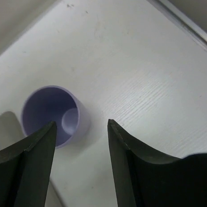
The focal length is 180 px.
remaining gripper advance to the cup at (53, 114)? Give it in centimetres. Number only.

9.2

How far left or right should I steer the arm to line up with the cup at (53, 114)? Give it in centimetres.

left 5.1

